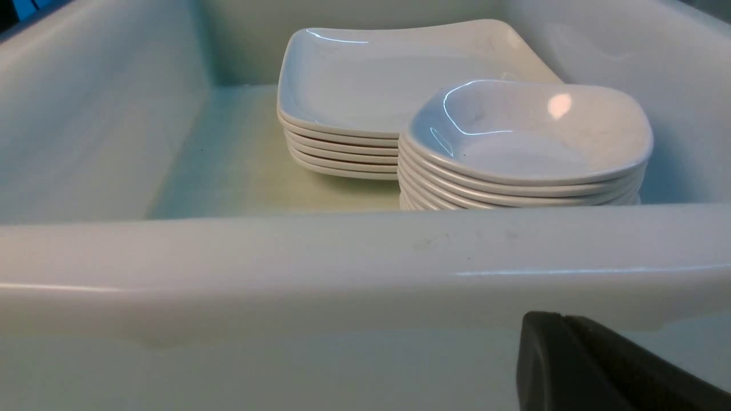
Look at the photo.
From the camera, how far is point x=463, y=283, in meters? 0.130 m or so.
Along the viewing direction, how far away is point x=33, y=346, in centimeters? The depth is 13.9 cm.
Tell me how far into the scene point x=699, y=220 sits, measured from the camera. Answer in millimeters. Roughly 143 mm.
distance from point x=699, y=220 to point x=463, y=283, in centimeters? About 7.1 cm apart.
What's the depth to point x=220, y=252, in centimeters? About 13.6 cm.
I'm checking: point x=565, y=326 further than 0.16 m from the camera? No.
